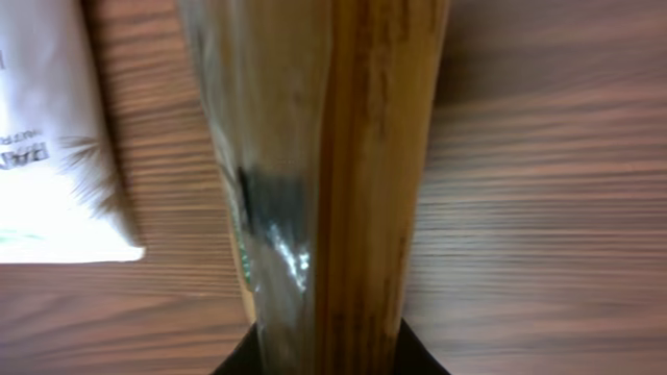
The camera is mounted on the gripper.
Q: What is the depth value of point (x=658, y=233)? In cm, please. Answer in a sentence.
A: Point (x=658, y=233) is at a depth of 11 cm.
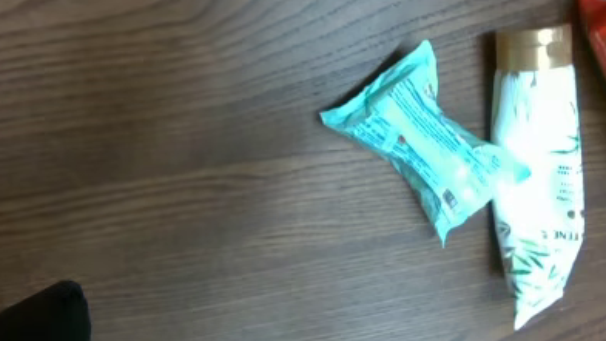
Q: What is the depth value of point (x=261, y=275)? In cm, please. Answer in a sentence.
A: Point (x=261, y=275) is at a depth of 37 cm.
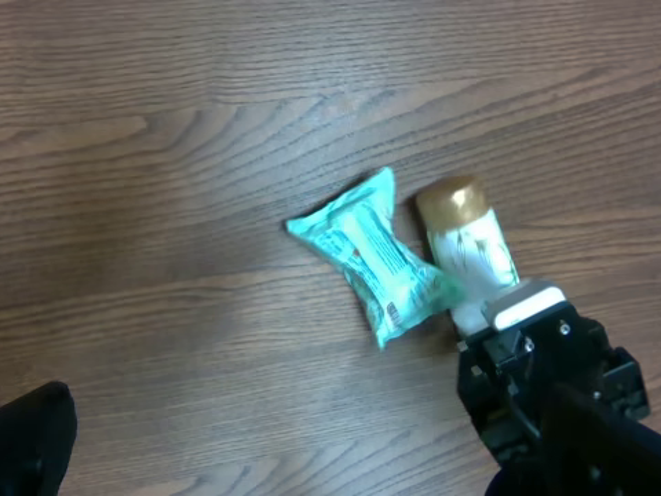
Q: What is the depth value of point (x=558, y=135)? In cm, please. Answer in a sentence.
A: Point (x=558, y=135) is at a depth of 38 cm.
